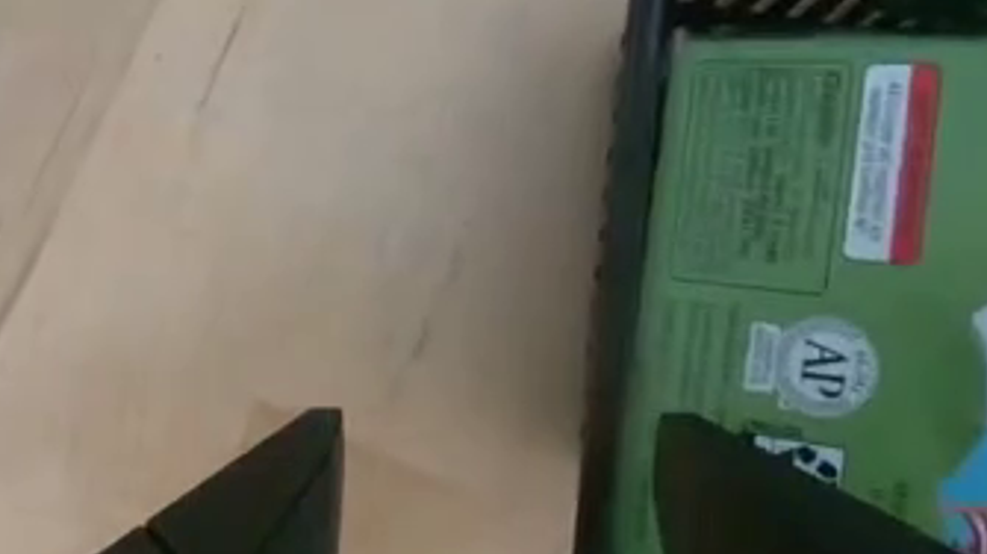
- Check whether the green-and-blue box at (970,307) lies right of the TCP. Write 1 for yes and 0 for no.
= 1
- How far must the end effector move forward until its tips are level with the green-and-blue box at (970,307), in cm? Leave out the unit.
= 0.6
